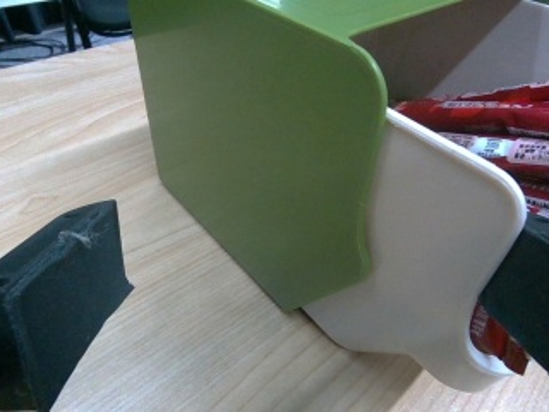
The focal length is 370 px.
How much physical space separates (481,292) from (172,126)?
0.150 m

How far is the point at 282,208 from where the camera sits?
5.45 inches

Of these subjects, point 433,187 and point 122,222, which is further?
point 122,222

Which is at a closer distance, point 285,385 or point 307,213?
point 307,213

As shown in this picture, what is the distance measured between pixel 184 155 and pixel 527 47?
0.167 m

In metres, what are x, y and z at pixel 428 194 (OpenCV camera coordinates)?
(0.034, -0.002, 0.083)

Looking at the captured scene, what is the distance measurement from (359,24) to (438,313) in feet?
0.256

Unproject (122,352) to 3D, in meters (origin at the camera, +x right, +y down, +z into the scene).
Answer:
(-0.066, 0.064, 0.160)

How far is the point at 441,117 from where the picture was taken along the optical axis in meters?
0.147

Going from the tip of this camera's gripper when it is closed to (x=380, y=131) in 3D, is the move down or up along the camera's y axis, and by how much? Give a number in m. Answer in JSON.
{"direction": "up", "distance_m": 0.025}

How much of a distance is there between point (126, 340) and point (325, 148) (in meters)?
0.125

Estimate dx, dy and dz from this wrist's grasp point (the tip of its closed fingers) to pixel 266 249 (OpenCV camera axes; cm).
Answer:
(-0.9, 1.1, 4.8)

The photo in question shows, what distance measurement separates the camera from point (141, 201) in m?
0.223

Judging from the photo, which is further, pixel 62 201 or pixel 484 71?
pixel 62 201

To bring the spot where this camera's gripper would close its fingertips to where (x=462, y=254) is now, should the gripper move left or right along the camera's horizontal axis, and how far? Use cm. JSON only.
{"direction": "right", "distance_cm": 3.6}

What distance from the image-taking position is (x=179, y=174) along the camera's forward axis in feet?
0.661

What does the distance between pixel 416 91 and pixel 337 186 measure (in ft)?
0.451

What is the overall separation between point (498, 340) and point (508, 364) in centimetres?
1.0

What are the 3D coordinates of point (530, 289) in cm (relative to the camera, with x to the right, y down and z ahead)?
(4.9, 1.6, 7.3)

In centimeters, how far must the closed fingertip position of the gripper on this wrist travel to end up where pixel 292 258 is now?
3.7

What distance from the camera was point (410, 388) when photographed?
0.160 metres

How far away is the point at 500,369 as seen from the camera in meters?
0.106

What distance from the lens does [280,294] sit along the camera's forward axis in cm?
17.2

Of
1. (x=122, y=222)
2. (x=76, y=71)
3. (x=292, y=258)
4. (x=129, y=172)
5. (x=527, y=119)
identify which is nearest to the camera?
(x=527, y=119)

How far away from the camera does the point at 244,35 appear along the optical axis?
11.4cm

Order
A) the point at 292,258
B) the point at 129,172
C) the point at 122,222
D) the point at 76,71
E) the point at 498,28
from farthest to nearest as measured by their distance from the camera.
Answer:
1. the point at 76,71
2. the point at 129,172
3. the point at 122,222
4. the point at 498,28
5. the point at 292,258

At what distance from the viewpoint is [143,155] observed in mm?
255
